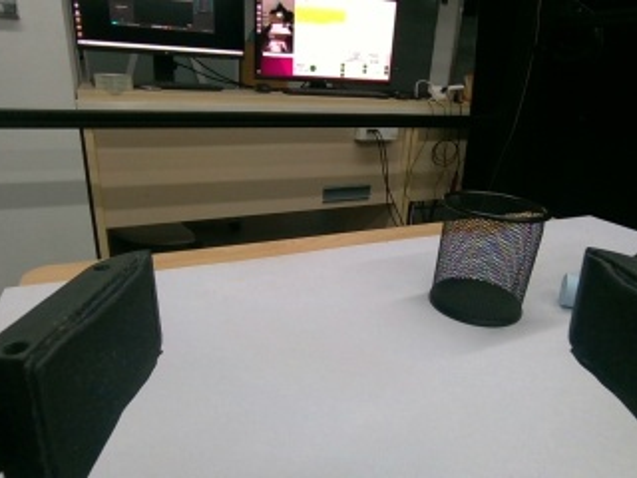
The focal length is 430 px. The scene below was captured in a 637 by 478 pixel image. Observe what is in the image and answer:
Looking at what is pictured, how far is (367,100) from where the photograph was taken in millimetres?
1710

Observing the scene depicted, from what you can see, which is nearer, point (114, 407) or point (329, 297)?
point (114, 407)

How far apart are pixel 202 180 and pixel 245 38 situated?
2.190 feet

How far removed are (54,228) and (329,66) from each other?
1.216 metres

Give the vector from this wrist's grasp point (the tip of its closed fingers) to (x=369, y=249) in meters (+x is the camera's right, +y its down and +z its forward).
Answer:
(0.051, 0.007, 0.409)

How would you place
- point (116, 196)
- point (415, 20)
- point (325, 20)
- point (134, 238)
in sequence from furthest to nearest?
point (415, 20) > point (134, 238) > point (325, 20) > point (116, 196)

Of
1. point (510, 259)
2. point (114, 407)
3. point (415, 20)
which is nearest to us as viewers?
point (114, 407)

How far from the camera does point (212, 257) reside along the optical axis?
51.3 cm

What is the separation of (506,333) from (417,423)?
14.4 cm

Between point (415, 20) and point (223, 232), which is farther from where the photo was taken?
point (415, 20)

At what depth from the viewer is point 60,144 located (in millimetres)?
1217

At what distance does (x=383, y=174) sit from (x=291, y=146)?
42.2cm

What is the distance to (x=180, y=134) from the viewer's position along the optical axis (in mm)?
1369

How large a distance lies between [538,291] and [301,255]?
25.0cm

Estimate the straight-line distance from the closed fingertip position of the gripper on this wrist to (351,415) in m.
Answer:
0.177

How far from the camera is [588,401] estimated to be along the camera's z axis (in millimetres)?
282

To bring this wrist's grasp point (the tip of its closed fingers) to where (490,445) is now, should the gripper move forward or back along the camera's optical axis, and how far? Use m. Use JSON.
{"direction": "forward", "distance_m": 0.129}

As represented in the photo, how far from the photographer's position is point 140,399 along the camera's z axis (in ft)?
0.848

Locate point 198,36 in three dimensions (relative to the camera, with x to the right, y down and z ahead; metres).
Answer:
(-0.454, -0.762, 1.611)

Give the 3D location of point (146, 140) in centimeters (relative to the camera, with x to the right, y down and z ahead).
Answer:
(-53.6, -30.7, 133.4)

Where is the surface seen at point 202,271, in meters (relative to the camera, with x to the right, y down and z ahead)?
(-0.118, 0.033, 0.436)

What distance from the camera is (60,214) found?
1275 millimetres

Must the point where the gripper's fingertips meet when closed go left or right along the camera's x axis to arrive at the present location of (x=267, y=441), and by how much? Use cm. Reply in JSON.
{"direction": "left", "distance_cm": 3.8}

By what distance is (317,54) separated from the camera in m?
1.784

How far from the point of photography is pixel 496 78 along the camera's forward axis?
1.479 metres

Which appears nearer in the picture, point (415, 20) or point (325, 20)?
point (325, 20)

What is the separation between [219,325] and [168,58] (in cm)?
165.1
